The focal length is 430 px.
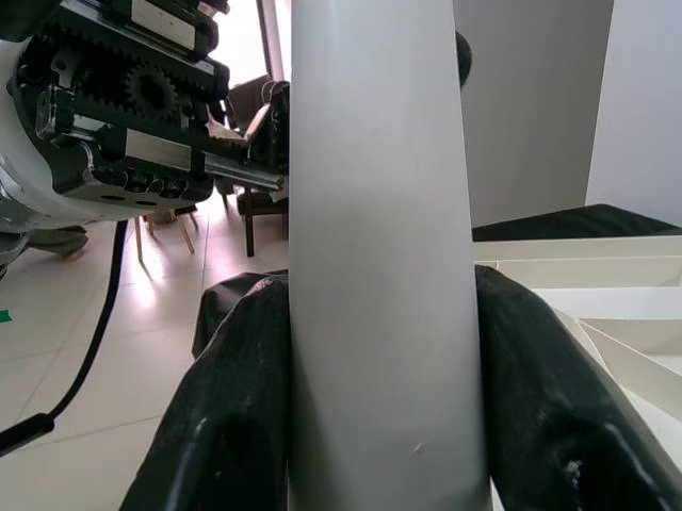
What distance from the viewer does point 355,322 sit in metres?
0.07

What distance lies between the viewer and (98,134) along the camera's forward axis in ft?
0.36

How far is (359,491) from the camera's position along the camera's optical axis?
0.07m

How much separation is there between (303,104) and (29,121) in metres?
0.10

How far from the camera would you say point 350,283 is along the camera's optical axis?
0.07 meters

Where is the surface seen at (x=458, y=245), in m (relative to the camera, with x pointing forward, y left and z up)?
(0.073, -0.020, 0.001)

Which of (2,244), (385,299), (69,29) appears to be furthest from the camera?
(2,244)

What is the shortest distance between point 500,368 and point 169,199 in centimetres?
10.6

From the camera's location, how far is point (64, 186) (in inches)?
4.82

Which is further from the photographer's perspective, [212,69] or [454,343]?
[212,69]

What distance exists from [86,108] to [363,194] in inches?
3.31

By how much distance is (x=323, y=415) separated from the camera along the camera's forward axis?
69mm

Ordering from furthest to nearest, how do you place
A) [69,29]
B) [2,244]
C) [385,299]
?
[2,244], [69,29], [385,299]

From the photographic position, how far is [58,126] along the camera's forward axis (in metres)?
0.11

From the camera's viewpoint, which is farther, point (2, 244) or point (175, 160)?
point (2, 244)

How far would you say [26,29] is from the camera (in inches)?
4.16

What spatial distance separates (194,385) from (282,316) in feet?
0.06

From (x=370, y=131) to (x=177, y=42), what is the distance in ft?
0.28

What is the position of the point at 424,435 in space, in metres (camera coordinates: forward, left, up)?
(0.066, -0.013, -0.029)

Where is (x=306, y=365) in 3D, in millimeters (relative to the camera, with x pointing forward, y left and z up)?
(71, 6, -19)

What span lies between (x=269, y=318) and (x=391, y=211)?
0.03m

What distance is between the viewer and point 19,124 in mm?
134

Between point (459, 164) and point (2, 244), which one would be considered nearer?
point (459, 164)
